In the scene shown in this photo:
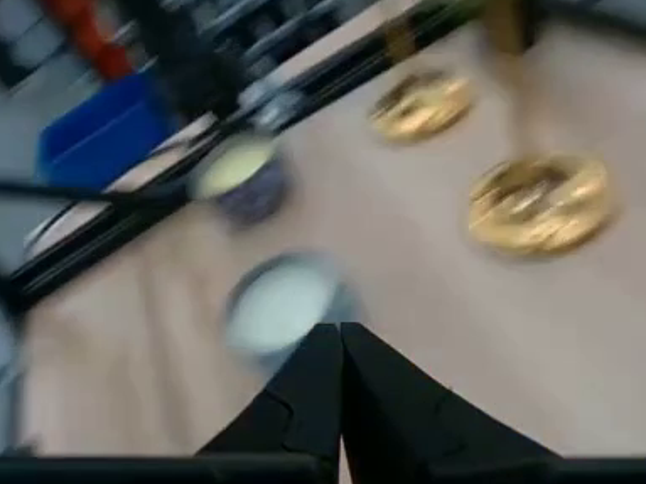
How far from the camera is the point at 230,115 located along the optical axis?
663 mm

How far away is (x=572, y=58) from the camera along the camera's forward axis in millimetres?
576

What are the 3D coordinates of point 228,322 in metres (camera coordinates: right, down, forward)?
(-0.046, 0.039, 0.262)

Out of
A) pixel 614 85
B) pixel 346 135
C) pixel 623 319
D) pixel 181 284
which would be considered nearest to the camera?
pixel 623 319

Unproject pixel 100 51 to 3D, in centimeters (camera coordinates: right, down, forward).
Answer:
(-103.0, -88.1, 246.4)

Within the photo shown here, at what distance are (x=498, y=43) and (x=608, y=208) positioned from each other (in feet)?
1.408

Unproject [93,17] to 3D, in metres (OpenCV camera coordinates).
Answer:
(-1.019, -0.995, 2.363)

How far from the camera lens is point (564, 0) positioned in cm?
62.0

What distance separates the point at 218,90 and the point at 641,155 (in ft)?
1.404

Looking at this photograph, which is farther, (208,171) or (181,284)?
(181,284)

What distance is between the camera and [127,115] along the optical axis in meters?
2.217

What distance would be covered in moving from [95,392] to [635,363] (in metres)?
0.485

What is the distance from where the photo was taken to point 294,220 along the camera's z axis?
34.2 cm

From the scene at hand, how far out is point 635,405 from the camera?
0.654ft

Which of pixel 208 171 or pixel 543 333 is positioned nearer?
pixel 543 333

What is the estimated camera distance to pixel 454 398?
0.239 feet

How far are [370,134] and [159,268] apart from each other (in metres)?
0.352

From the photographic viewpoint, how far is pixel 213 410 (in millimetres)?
458

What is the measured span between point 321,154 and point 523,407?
0.722 feet

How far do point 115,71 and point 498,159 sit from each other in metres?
2.566

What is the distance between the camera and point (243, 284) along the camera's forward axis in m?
0.278

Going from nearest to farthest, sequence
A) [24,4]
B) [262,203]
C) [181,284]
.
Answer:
[262,203], [181,284], [24,4]

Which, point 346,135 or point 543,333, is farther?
point 346,135
